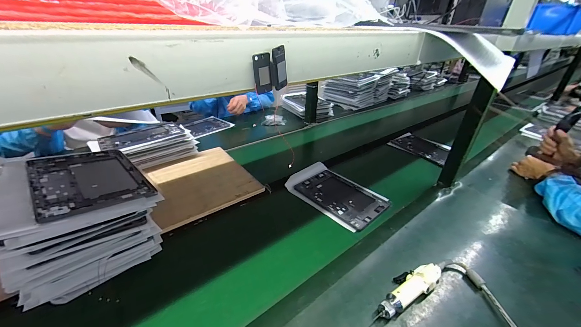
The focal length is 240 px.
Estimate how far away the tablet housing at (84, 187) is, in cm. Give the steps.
Edges: (34, 214), (156, 189)
Actual span ≈ 26.2 cm
Apparent span = √((156 - 34)² + (214 - 189)²) = 125 px
Distance = focal length × actual span / apparent span = 240 × 26.2 / 125 = 50.3 cm
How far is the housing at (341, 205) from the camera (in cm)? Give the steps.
Edges: (294, 186), (389, 206)
Actual span ≈ 30.8 cm
Apparent span = √((389 - 294)² + (206 - 186)²) = 97 px
Distance = focal length × actual span / apparent span = 240 × 30.8 / 97 = 76.2 cm
